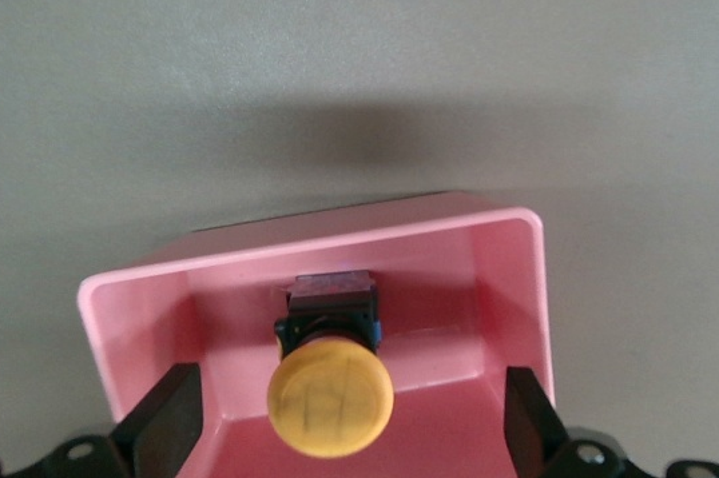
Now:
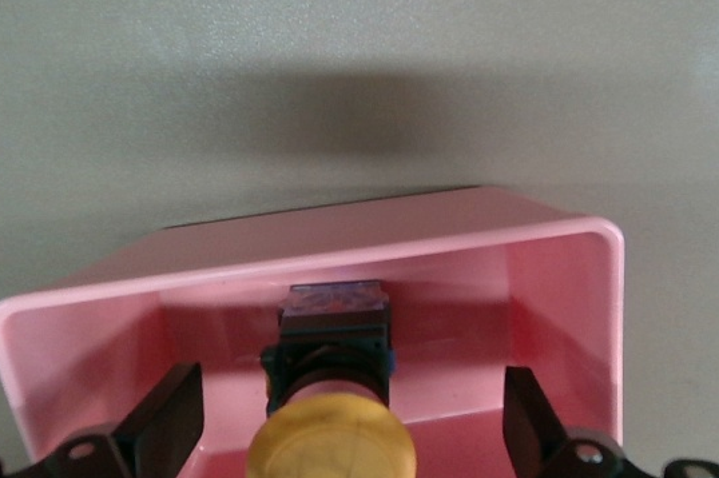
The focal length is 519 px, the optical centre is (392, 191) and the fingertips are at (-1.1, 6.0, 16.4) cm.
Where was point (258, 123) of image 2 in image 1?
[268, 145]
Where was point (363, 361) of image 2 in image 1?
[354, 325]
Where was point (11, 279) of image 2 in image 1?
[72, 276]
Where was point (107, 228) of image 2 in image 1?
[147, 233]
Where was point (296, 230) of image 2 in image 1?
[300, 226]
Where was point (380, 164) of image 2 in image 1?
[366, 175]
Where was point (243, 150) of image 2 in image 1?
[256, 166]
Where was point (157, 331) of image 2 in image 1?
[188, 311]
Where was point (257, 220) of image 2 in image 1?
[268, 222]
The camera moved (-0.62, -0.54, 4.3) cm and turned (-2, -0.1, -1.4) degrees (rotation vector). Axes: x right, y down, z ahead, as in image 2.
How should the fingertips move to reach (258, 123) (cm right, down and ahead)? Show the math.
Match in image 1: (268, 145)
Lens distortion: small
Without the rotation = (268, 145) rotated by (2, 0.1, 1.4) degrees = (270, 124)
Parallax in x = 270 − 258 = 12 px
Pixels from centre = 270 − 392 = -122 px
Depth = (focal length × move right − pixels from centre × move ahead) / parallax = (519 × (-0.62) − (-122) × 4.3) / 12 = (-321.78 − (-524.6)) / 12 = 202.82 / 12 = 16.9 cm
Right of the camera = (x − centre x) × depth / focal length = (258 − 392) × 16.9 / 519 = -4.4 cm
Down from the camera = (y − centre y) × depth / focal length = (123 − 191) × 16.9 / 519 = -2.2 cm
From the fingertips = (right, down, depth) − fingertips = (-4.4, -2.2, 16.9) − (-1.1, 6.0, 16.4) = (-3.3, -8.2, 0.5) cm
Would closing now pinch that exact spot? no
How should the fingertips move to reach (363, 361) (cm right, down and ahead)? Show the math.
Match in image 1: (354, 325)
Lens distortion: small
Without the rotation = (354, 325) rotated by (2, 0.1, 1.4) degrees = (352, 305)
Parallax in y = 305 − 361 = -56 px
Pixels from centre = 305 − 191 = 114 px
Depth = (focal length × move down − pixels from centre × move ahead) / parallax = (519 × (-0.54) − 114 × 4.3) / (-56) = (-280.26 − 490.2) / (-56) = -770.46 / (-56) = 13.8 cm
Right of the camera = (x − centre x) × depth / focal length = (363 − 392) × 13.8 / 519 = -0.8 cm
Down from the camera = (y − centre y) × depth / focal length = (361 − 191) × 13.8 / 519 = 4.5 cm
From the fingertips = (right, down, depth) − fingertips = (-0.8, 4.5, 13.8) − (-1.1, 6.0, 16.4) = (0.3, -1.5, -2.6) cm
Would closing now pinch that exact spot? maybe
